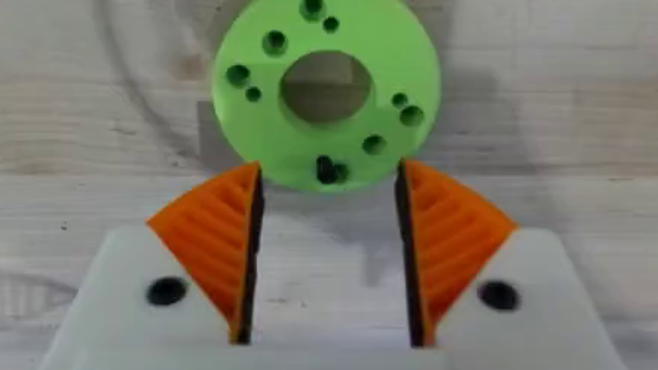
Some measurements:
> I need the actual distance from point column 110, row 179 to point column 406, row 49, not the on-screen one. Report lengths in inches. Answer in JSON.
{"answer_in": 5.8}
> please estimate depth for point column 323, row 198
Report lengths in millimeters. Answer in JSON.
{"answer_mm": 257}
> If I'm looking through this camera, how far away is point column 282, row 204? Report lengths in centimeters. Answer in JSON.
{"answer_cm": 25.8}
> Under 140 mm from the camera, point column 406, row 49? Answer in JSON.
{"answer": false}
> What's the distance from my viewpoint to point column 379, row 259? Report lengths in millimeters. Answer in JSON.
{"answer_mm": 275}
